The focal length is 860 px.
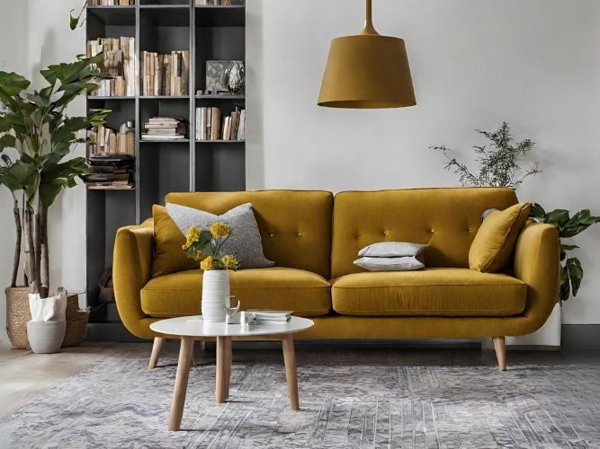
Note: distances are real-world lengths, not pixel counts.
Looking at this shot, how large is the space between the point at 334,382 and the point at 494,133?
212 centimetres

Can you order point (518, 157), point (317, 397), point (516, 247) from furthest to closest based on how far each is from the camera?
point (518, 157) → point (516, 247) → point (317, 397)

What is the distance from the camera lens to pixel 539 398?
11.8ft

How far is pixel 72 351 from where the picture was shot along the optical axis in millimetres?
4957

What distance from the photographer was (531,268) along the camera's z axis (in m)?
4.16

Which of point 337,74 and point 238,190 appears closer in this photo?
point 337,74

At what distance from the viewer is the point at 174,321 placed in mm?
3446

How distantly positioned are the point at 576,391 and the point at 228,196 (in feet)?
7.29

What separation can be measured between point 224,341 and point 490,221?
1763 millimetres

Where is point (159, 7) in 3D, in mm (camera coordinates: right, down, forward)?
(-865, -1339, 5319)

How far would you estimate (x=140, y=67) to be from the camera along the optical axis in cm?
542

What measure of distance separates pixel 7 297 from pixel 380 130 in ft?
8.06

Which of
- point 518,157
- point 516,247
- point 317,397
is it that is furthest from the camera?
point 518,157

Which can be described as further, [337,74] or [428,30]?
[428,30]

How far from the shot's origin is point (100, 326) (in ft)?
17.7

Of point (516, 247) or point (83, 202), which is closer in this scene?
point (516, 247)

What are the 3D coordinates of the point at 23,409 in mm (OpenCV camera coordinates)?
(-1089, 733, 3413)

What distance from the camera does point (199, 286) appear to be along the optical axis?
4198 mm

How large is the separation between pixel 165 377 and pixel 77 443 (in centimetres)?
120

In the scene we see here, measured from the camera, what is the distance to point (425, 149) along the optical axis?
5318mm

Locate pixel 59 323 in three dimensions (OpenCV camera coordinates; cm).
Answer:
(-136, 56, 491)

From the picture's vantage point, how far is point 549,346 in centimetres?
491

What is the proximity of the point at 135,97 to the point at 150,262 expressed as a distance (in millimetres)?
1356
